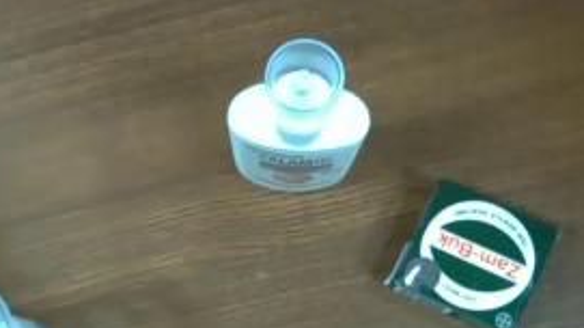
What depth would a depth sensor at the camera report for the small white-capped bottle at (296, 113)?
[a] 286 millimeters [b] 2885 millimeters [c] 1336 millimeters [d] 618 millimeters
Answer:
[a] 286 millimeters
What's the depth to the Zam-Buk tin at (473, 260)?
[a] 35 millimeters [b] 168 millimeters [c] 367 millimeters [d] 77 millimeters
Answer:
[c] 367 millimeters
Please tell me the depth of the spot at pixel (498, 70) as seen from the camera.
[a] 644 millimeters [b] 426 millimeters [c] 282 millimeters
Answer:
[b] 426 millimeters
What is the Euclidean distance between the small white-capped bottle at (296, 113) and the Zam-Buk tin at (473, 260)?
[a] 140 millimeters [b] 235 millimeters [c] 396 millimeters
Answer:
[a] 140 millimeters
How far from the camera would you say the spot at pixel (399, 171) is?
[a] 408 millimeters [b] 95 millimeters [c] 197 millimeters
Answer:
[a] 408 millimeters
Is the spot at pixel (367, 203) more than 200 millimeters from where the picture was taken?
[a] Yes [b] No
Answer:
[a] Yes
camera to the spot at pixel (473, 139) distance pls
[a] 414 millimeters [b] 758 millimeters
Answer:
[a] 414 millimeters
